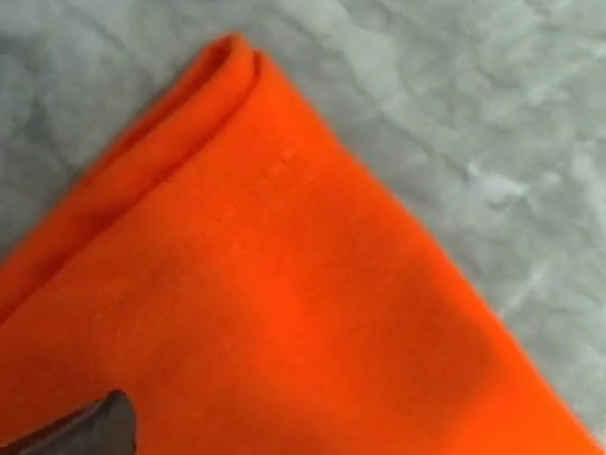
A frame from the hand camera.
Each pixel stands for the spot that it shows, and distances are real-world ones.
Question: So how far is pixel <128, 57> from pixel <539, 122>? Reply in plain English.
Answer: Taking depth into account, pixel <128, 57> and pixel <539, 122> are 3.6 in apart.

Question: So how far is pixel <361, 162> from pixel <384, 235>? Reply in plain English.
Answer: Taking depth into account, pixel <361, 162> and pixel <384, 235> are 0.6 in apart.

Question: So how far is pixel <282, 74> from pixel <114, 128>? Reply in plain English.
Answer: Taking depth into account, pixel <282, 74> and pixel <114, 128> are 1.3 in apart.

Question: What depth does the camera see pixel <114, 128> at? Reply in plain English.
Answer: In camera coordinates, pixel <114, 128> has a depth of 6.0 in.

Question: If I'm looking through this camera, how far away is pixel <430, 179>? Reply in plain English.
Answer: In this image, the depth of pixel <430, 179> is roughly 7.1 in.

Question: Need to know if pixel <128, 57> is further from the camera than pixel <384, 235>.
Answer: No.

